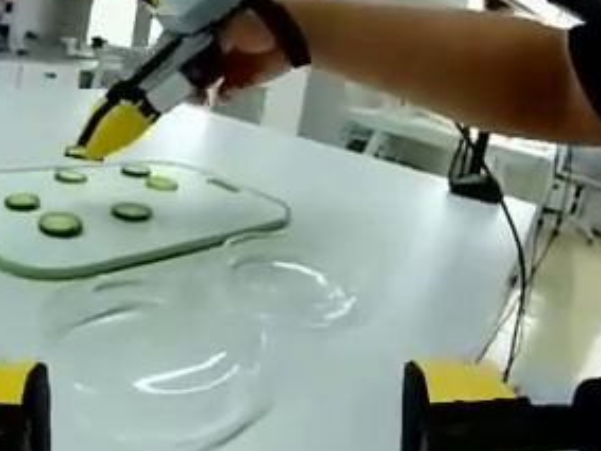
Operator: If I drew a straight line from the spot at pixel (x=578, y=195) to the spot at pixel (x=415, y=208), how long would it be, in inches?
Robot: Around 158.9 in, point to point.
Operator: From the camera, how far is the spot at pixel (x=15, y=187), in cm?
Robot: Approximately 33.0 cm.
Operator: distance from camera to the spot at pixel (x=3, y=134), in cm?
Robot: Maybe 50.2 cm.
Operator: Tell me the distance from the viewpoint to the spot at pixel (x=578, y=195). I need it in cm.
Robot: 370.4 cm.
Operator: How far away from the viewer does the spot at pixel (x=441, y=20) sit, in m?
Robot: Roughly 0.318 m from the viewpoint.
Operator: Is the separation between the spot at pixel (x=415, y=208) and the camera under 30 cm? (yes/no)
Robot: No.
